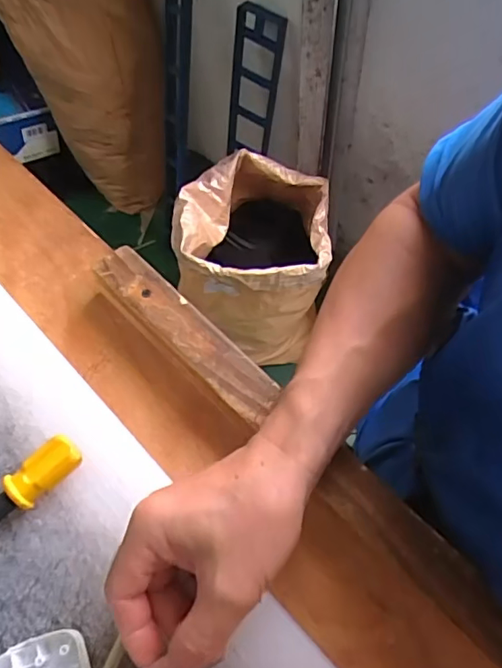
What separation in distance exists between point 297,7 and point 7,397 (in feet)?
3.166

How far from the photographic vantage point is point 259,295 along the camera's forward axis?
1.122 m

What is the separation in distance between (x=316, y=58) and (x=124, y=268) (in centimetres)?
77.9

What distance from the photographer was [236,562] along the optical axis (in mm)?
260

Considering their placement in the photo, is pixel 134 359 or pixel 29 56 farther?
pixel 29 56

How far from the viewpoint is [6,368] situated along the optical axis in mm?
402

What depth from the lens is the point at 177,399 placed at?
0.446 metres

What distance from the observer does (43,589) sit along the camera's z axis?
34.4 centimetres

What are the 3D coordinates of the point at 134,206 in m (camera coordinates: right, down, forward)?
(-0.391, -0.429, 1.759)

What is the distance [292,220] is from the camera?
4.812ft

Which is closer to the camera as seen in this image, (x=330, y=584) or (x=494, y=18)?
(x=330, y=584)

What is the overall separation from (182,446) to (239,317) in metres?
0.807

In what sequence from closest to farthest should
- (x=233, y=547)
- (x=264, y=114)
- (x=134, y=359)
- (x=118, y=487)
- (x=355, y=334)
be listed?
(x=233, y=547)
(x=355, y=334)
(x=118, y=487)
(x=134, y=359)
(x=264, y=114)

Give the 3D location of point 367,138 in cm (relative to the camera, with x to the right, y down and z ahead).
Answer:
(25.3, -42.6, 112.7)

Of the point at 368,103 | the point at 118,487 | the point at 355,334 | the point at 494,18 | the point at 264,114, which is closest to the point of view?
the point at 355,334

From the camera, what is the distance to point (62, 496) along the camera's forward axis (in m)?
0.364

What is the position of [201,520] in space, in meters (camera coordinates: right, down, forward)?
(-0.024, 0.092, 0.265)

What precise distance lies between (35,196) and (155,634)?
43.1 cm

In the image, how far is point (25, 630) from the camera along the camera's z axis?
33.7 centimetres

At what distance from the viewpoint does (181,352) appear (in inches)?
16.48

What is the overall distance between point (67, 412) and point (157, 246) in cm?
143.5

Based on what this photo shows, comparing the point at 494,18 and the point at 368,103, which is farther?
the point at 368,103

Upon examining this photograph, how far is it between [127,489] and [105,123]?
1.322 m
